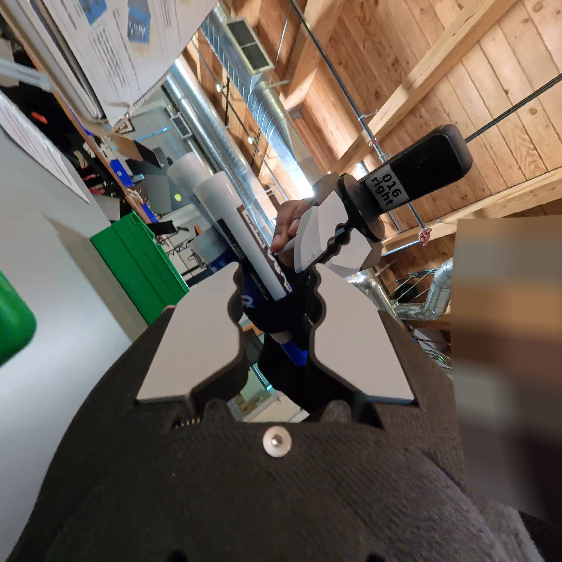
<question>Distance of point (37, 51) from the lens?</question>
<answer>28.1 centimetres.</answer>
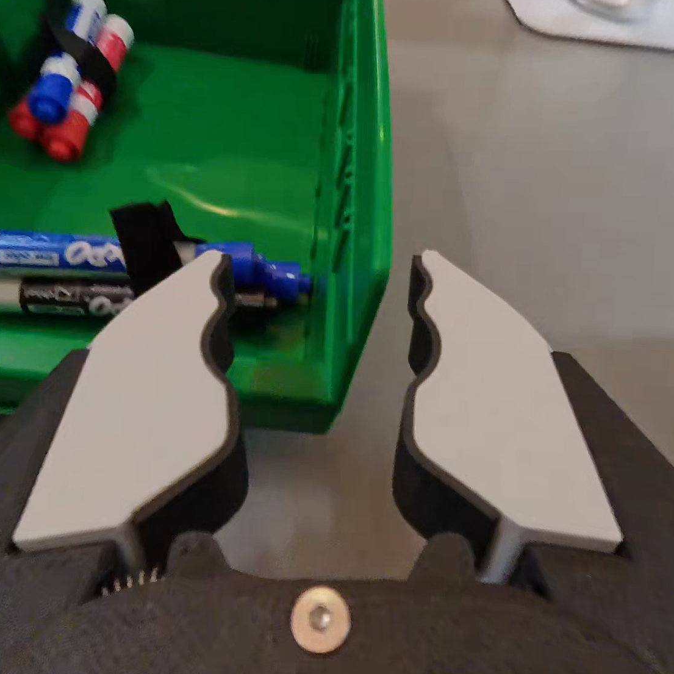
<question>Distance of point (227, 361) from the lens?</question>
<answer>10.7 centimetres.</answer>
